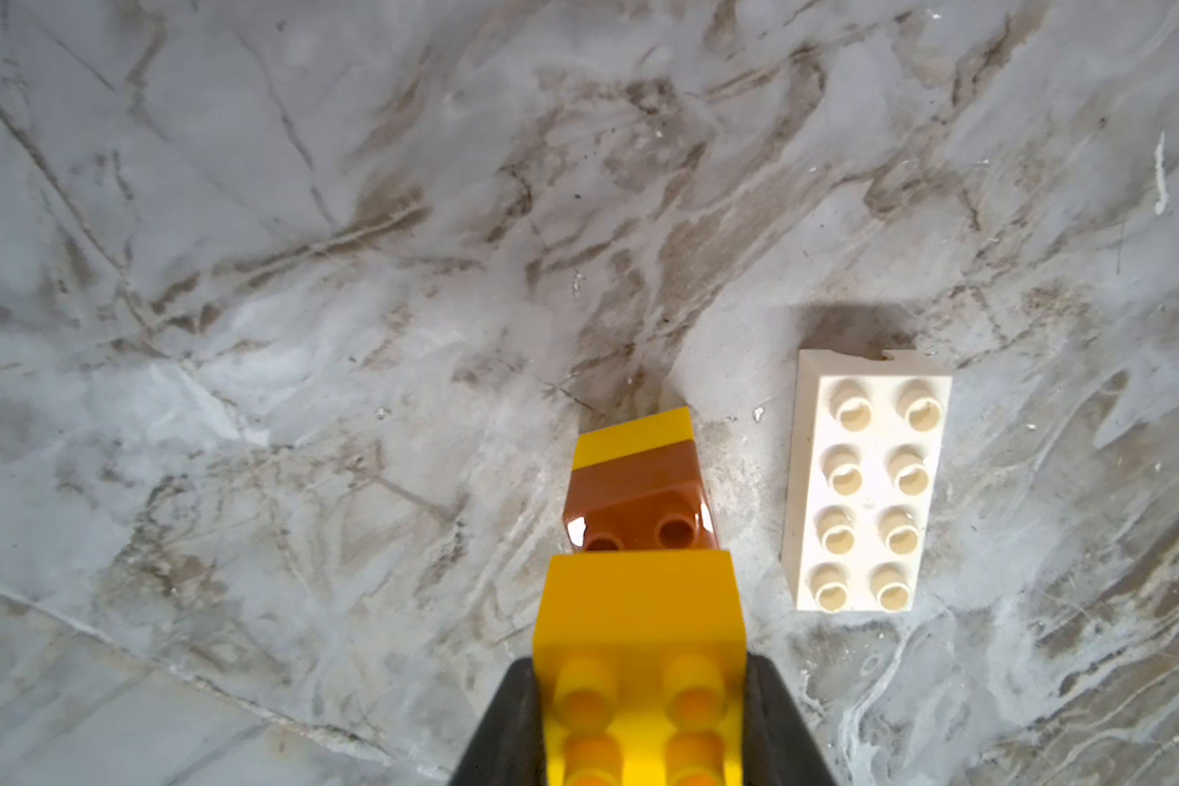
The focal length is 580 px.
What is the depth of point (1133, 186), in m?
0.142
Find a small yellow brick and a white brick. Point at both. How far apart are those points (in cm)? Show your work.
Small yellow brick: pixel (637, 610), depth ~ 9.0 cm
White brick: pixel (867, 489), depth ~ 14.6 cm
Offset across the image ~ 5.7 cm
Depth offset = 14.6 - 9.0 = 5.6 cm
Straight-line distance = sqrt(offset across the image**2 + depth offset**2) = sqrt(5.7**2 + 5.6**2) = 8.0 cm
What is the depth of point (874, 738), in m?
0.197
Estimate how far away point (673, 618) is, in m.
0.088
